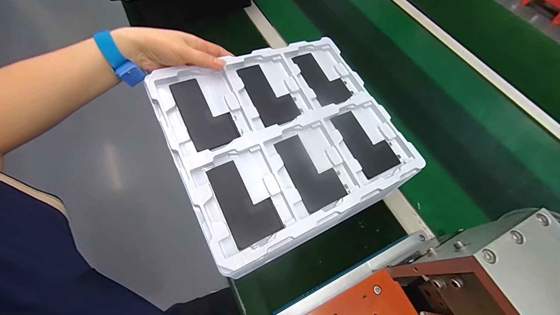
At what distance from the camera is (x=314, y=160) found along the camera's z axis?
0.343m

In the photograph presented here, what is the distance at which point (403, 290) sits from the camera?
278 mm

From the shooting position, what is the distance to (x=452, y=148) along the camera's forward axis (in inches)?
19.73

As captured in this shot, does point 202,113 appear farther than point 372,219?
No

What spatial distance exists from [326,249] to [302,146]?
0.182m

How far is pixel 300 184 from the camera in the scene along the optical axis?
33.0 centimetres

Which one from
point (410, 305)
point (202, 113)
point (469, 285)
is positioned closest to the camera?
point (469, 285)

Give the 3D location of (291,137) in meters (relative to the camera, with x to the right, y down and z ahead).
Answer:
(0.016, -0.028, 0.350)

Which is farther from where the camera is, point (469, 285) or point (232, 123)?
point (232, 123)

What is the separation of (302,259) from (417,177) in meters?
0.286

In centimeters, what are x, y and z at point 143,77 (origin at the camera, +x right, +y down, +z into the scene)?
(-18.3, -10.8, 32.5)

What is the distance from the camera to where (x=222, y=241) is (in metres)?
0.289

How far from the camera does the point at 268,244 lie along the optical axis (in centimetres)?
29.3

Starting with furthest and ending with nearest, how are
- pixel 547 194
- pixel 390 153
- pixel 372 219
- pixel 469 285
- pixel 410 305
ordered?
1. pixel 547 194
2. pixel 372 219
3. pixel 390 153
4. pixel 410 305
5. pixel 469 285

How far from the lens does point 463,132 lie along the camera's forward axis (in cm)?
53.1

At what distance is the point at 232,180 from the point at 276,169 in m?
0.060

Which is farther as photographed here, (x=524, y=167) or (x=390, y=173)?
(x=524, y=167)

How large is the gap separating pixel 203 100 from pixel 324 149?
187 millimetres

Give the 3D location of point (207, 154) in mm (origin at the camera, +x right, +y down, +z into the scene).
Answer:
(-94, -4, 313)

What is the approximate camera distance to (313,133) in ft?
1.180

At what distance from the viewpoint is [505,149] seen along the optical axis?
520 mm

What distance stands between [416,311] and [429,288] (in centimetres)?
3.4

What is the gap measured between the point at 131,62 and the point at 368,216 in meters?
0.433
